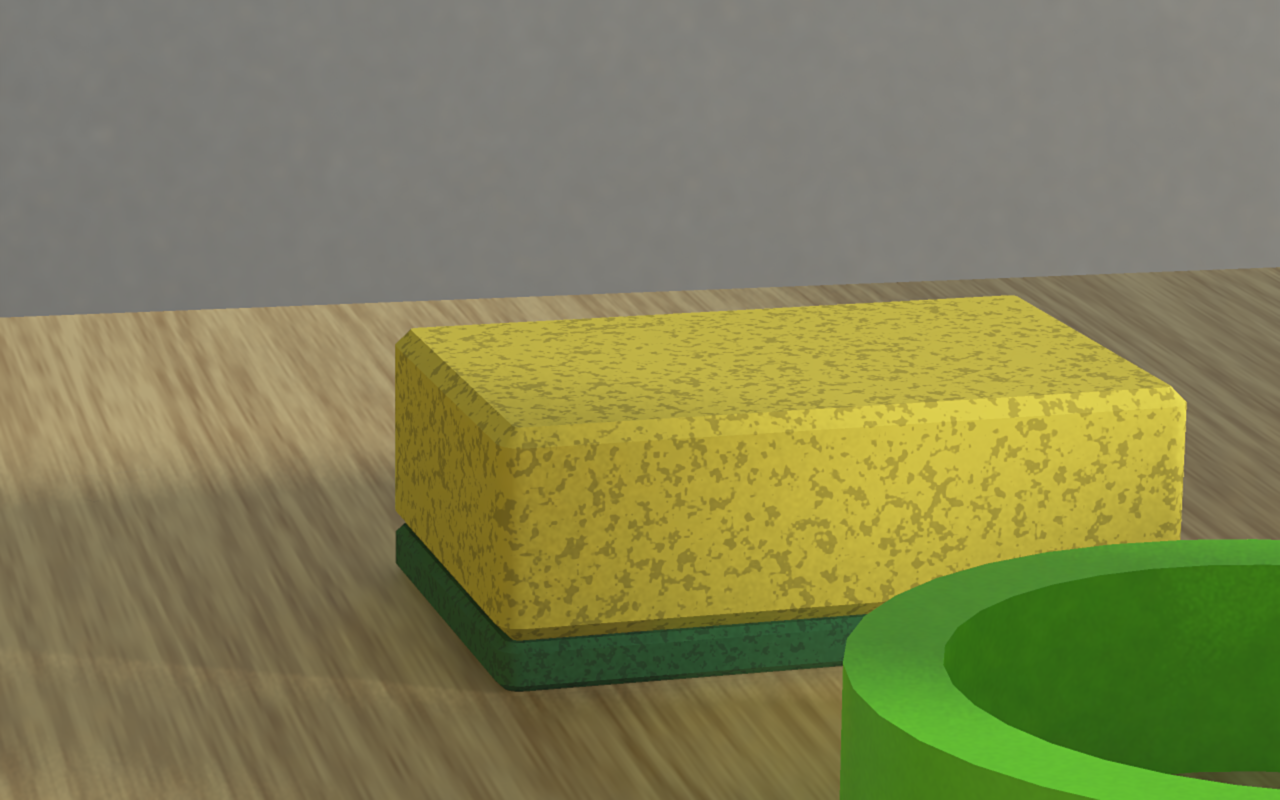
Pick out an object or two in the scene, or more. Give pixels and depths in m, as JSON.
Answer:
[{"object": "sponge", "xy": [754, 475], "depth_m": 0.497}]

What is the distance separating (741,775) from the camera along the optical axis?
18.42 inches

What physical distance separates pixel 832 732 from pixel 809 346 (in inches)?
2.56

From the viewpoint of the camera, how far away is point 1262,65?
3.232 meters

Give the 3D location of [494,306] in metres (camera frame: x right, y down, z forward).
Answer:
(-0.024, -0.015, 0.693)

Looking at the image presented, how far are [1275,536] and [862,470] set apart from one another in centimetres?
8.7

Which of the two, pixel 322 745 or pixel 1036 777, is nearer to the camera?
pixel 1036 777

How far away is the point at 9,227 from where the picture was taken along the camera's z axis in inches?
141.33

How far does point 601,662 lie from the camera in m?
0.497

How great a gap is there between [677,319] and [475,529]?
0.055 metres

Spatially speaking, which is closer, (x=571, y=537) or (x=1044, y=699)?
(x=1044, y=699)

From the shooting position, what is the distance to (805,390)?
50.8cm

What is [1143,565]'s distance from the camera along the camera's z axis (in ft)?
1.524

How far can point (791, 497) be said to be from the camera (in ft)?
1.636

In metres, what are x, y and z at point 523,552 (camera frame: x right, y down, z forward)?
(-0.014, 0.018, 0.491)

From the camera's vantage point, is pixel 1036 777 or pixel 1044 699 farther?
pixel 1044 699

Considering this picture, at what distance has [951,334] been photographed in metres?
0.537

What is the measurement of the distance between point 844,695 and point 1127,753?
2.07 inches
